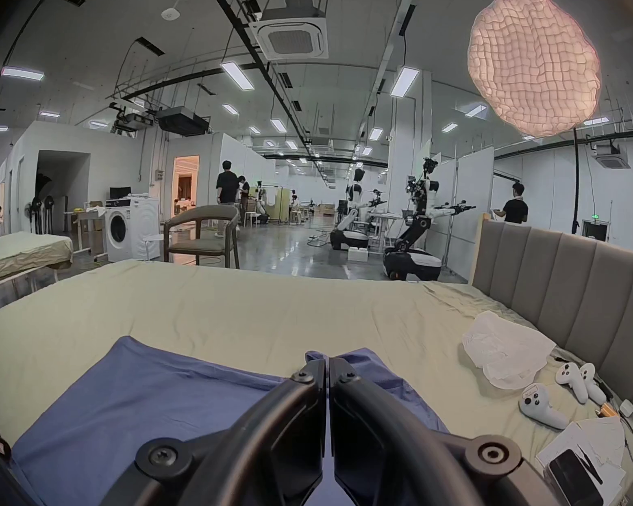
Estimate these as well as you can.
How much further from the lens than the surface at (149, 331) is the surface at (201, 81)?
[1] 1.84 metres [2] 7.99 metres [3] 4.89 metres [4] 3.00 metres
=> [3] 4.89 metres
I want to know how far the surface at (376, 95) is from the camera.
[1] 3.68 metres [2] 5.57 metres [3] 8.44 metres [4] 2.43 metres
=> [2] 5.57 metres
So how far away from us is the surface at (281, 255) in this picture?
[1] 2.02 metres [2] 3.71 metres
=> [2] 3.71 metres
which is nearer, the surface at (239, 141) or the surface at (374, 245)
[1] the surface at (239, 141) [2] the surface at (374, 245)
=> [2] the surface at (374, 245)
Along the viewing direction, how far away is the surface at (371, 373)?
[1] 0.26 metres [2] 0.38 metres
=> [2] 0.38 metres
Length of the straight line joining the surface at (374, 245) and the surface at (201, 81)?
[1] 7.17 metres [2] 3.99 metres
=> [1] 7.17 metres
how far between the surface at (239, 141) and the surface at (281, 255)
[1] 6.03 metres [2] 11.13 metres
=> [1] 6.03 metres
